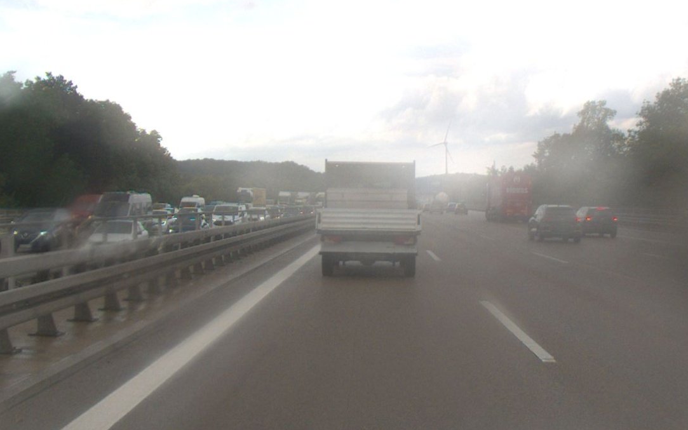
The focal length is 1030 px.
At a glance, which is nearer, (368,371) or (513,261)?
(368,371)

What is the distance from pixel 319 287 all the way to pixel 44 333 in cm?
860

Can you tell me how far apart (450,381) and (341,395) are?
1287mm

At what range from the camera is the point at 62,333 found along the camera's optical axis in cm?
1102

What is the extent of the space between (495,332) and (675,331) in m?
2.28

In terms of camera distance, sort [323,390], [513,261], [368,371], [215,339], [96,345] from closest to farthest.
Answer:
[323,390], [368,371], [96,345], [215,339], [513,261]

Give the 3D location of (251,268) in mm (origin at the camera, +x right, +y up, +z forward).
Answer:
(-2051, -1133, 22911)

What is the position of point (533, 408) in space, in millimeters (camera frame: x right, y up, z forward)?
(1435, -1391, 7726)

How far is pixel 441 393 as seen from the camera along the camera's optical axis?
8.24m

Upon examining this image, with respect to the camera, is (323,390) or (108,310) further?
(108,310)

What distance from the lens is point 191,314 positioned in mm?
14153

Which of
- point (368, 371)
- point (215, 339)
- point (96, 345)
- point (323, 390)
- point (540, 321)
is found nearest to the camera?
point (323, 390)

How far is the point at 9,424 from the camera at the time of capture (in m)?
7.07

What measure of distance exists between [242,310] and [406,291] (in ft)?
14.2

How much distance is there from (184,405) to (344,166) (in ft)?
45.7

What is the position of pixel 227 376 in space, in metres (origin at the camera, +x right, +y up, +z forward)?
(-1.01, -1.34, 9.01)

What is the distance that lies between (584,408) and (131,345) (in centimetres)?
520

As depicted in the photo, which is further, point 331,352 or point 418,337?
point 418,337

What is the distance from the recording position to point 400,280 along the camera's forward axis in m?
20.5

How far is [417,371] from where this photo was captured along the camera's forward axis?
371 inches

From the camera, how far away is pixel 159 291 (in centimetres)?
1629

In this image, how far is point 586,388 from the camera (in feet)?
28.1

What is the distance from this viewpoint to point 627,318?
13.9m
